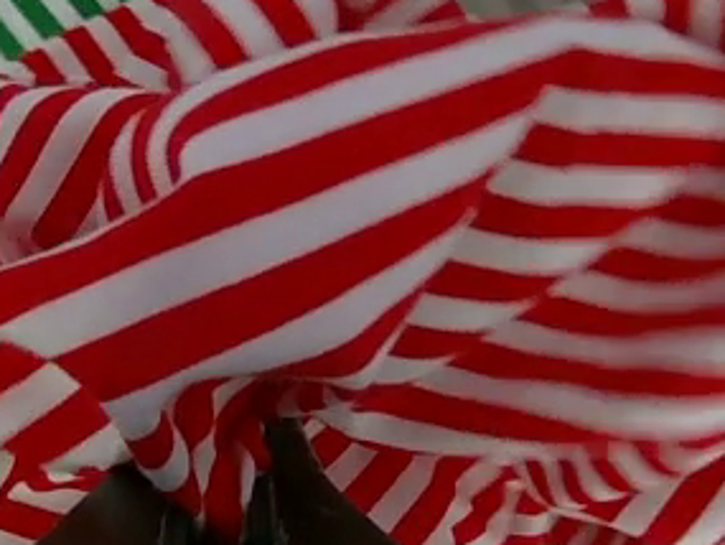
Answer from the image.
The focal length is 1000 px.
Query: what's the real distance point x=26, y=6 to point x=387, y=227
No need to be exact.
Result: approx. 14 centimetres
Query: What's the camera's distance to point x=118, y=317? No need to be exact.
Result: approx. 10 centimetres
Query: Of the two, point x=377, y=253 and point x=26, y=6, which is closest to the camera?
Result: point x=377, y=253
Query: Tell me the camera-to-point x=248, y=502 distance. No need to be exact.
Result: approx. 10 centimetres
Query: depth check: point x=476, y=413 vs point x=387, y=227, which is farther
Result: point x=476, y=413
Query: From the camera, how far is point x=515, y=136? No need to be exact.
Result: approx. 12 centimetres
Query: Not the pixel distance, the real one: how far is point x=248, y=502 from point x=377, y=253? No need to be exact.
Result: approx. 3 centimetres
